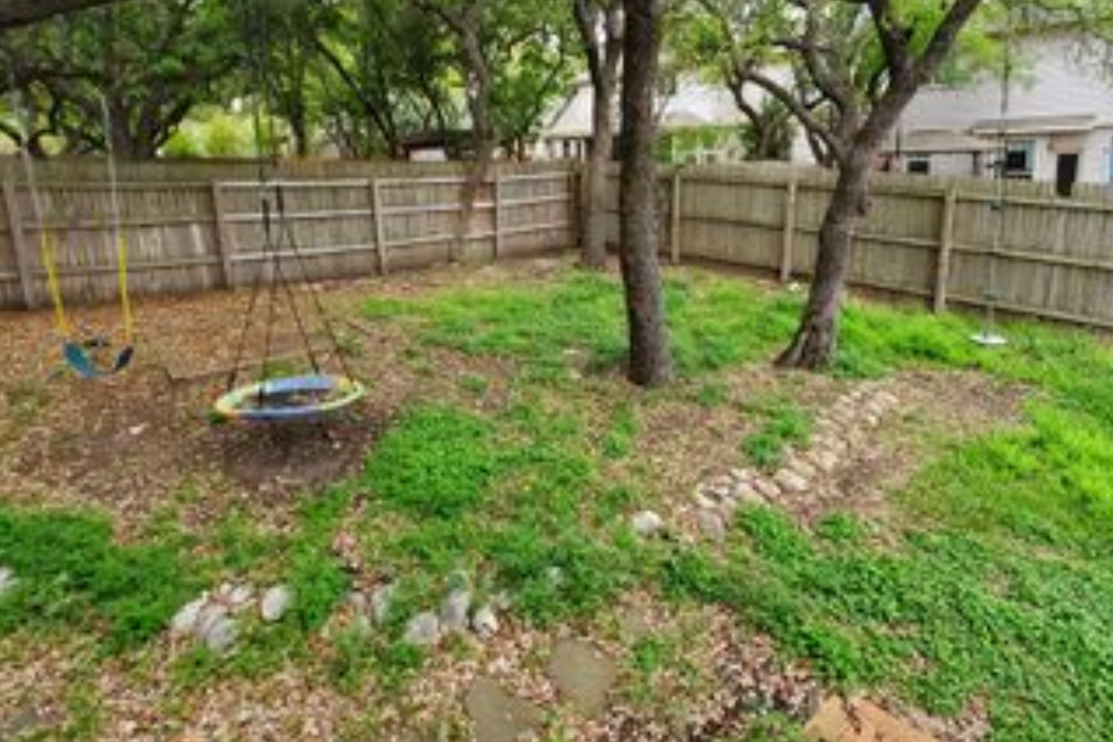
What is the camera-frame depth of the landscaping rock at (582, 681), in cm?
250.6
